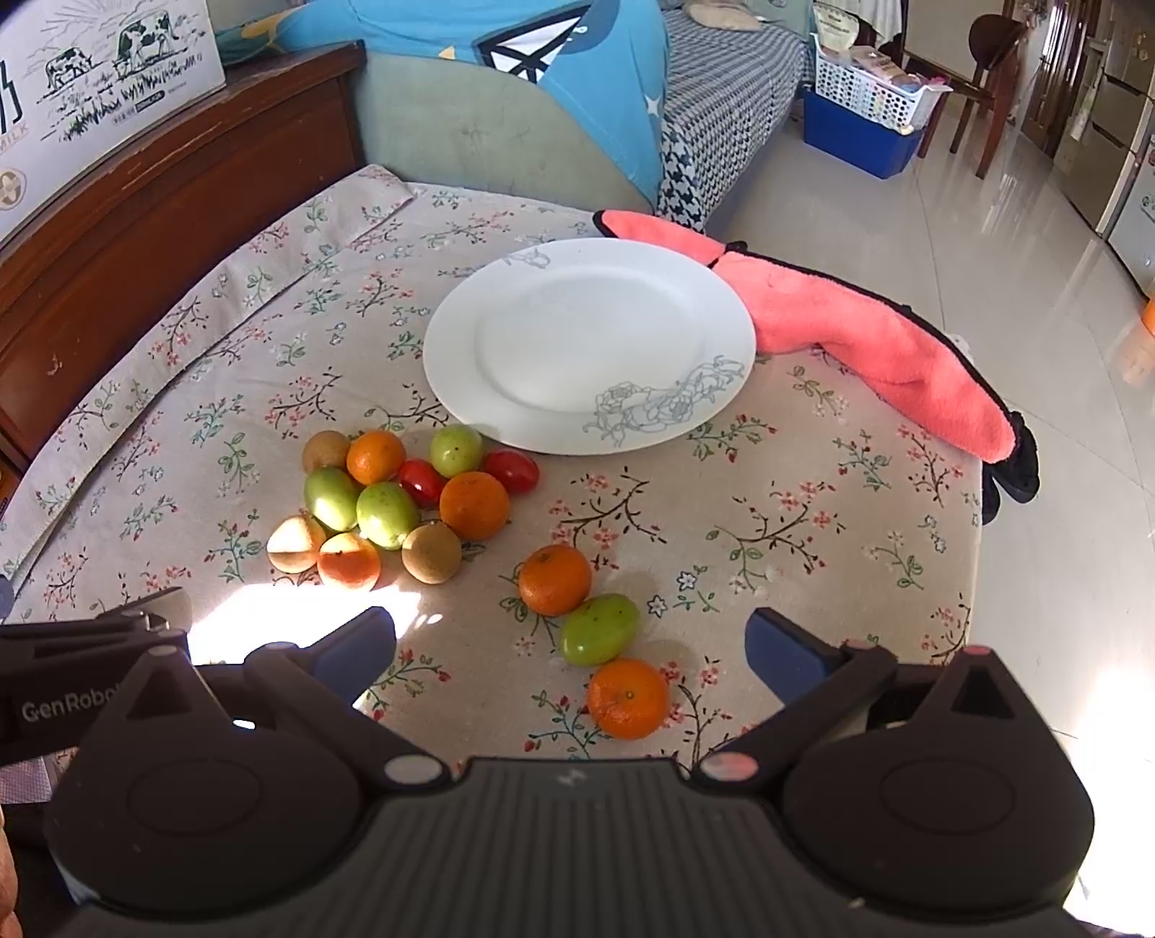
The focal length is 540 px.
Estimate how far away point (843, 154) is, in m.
1.333
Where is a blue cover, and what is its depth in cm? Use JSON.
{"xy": [595, 53], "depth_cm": 32.7}
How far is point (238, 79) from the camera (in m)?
0.328
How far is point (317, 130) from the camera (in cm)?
40.0
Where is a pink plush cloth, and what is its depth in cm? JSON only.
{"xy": [912, 366], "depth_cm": 28.9}
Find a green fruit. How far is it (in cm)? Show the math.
Pixel: (599, 630)
Endpoints: (564, 656), (634, 604)
Apparent span = √((634 − 564)² + (656 − 604)²) = 87 px
Real span ≈ 3.6 cm
Distance from the camera = focal length × real span ÷ apparent span = 540 × 3.6 ÷ 87 = 22.3 cm
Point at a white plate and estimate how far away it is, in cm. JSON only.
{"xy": [583, 346], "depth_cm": 32.9}
